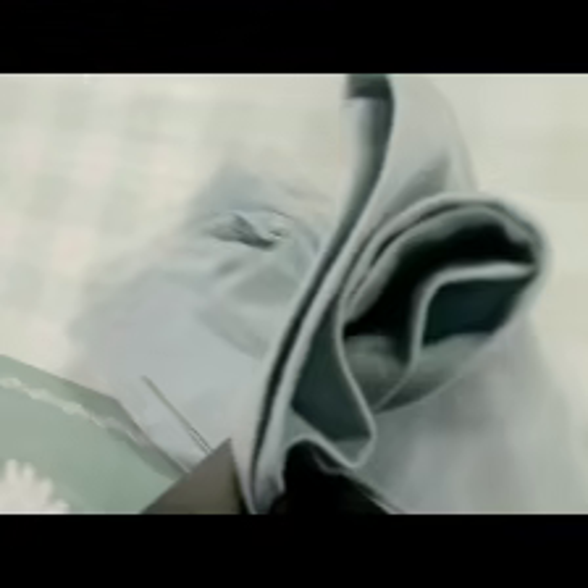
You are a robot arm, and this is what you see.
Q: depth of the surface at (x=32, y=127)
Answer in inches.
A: about 20.9 in
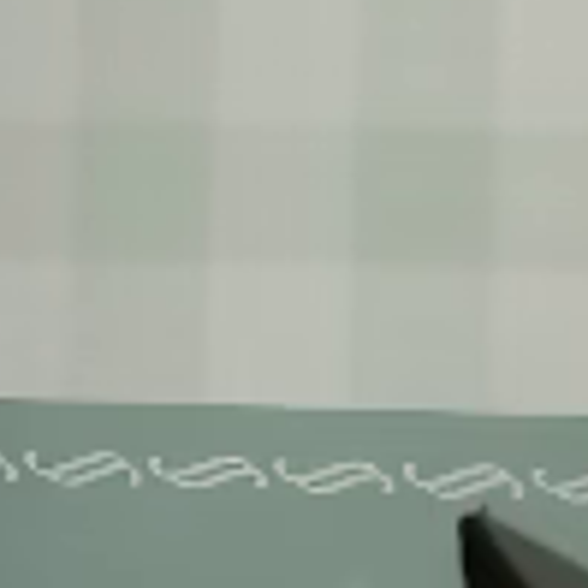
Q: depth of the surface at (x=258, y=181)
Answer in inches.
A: about 15.2 in
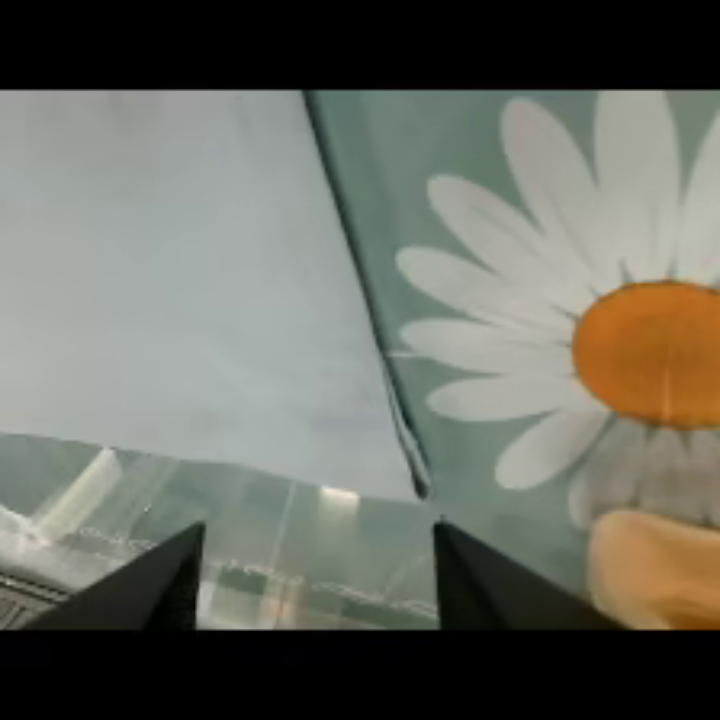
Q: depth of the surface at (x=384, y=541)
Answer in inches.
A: about 11.9 in
